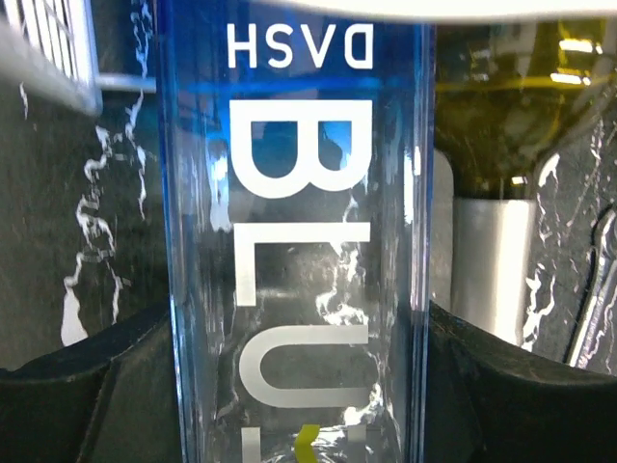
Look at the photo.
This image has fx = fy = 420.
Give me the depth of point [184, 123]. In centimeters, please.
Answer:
I'd estimate 8.2 cm.
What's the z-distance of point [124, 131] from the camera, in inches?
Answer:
Close to 5.8 in.
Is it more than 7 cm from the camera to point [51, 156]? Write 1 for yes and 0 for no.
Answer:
1
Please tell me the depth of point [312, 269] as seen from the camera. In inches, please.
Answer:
It's about 3.5 in away.
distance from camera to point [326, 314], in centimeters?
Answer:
The camera is 9.1 cm from point [326, 314].
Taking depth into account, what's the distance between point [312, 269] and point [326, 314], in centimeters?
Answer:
Estimated: 1.1 cm.
